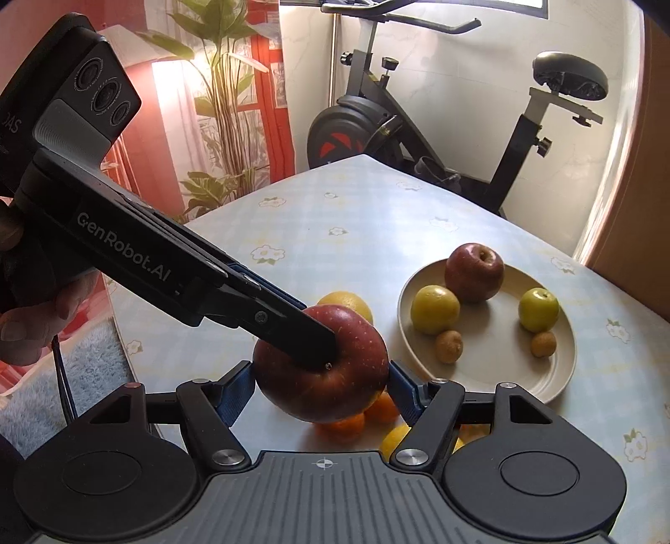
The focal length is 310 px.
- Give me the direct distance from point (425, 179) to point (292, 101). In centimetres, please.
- 79.9cm
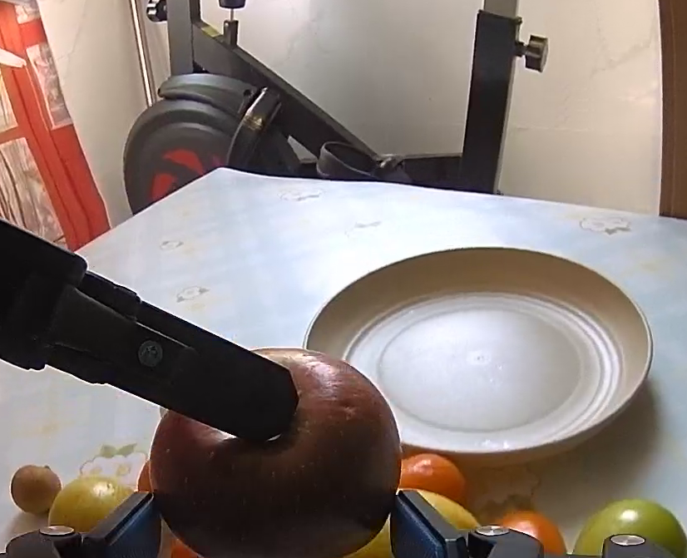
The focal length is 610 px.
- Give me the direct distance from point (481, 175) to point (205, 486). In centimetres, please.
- 90.4cm
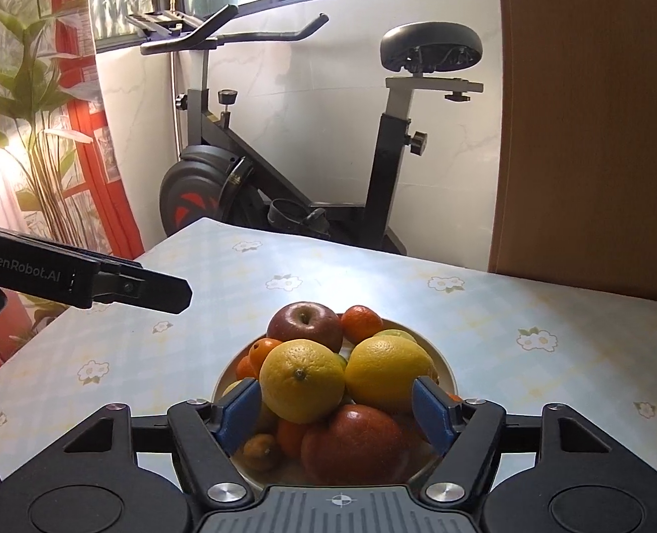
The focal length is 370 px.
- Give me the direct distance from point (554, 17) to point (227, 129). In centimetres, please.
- 88.2cm
